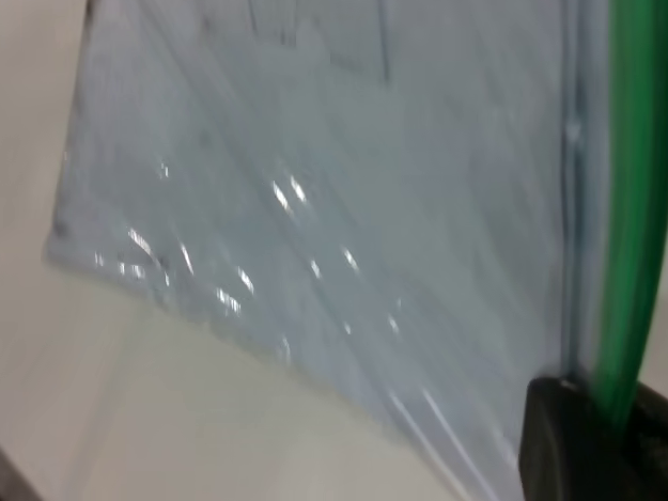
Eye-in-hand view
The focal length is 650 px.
What's the distance to the surface at x=435, y=229 from the camera position? Roughly 21.7 cm.
Checking: how far is the surface at x=620, y=455 from my camera right now? Close to 9.8 cm.
I'd like the distance from the camera to the surface at x=86, y=456. I'd say 26.5 cm.
I'm wondering how far the surface at x=576, y=390 is from the surface at x=159, y=274. That's roughly 16.9 cm.
When you look at this picture and think about how far things are from the camera, which would you say is nearer, the surface at x=576, y=390 or the surface at x=385, y=205? The surface at x=576, y=390, I think.
